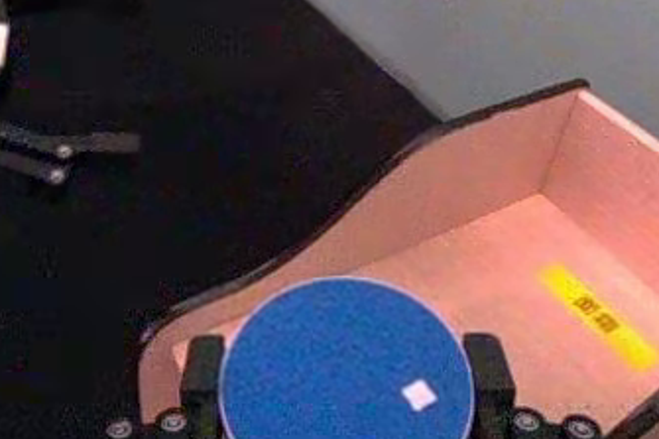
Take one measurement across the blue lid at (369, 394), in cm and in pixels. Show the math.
Actual size: about 4.6 cm
Endpoints: (221, 394), (473, 394)
Apparent size = 473 - 221 = 252 px
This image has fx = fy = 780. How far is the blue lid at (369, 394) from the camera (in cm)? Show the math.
Depth = focal length * actual size / apparent size = 780 * 4.6 / 252 = 14.2 cm
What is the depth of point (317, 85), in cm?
53.6
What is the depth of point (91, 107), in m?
0.489
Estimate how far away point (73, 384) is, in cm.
33.2
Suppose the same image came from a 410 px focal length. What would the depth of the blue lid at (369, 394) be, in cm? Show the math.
Depth = focal length * actual size / apparent size = 410 * 4.6 / 252 = 7.5 cm
